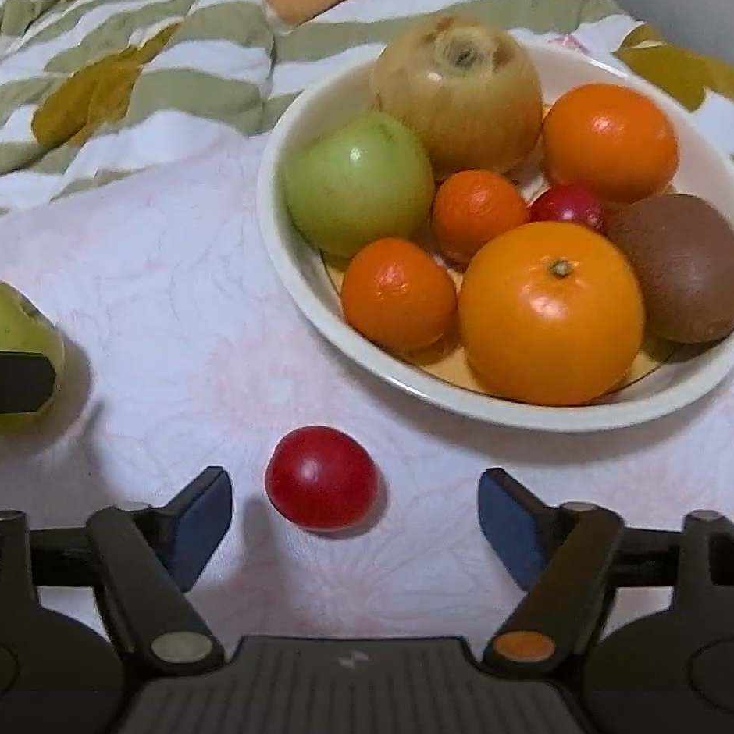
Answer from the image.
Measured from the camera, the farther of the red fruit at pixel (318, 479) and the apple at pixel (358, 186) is the apple.
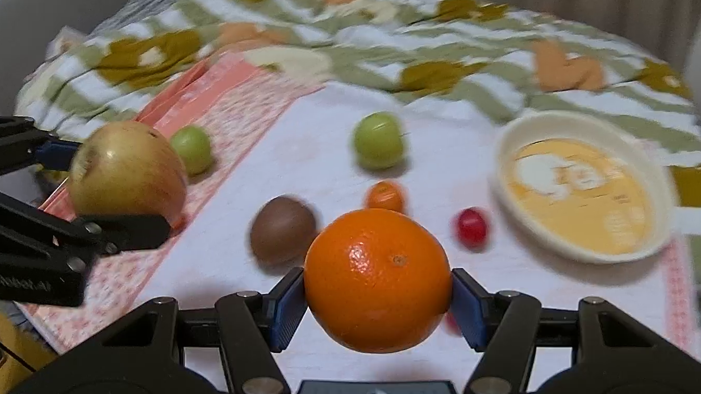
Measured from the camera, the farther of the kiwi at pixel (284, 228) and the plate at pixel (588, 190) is the plate.
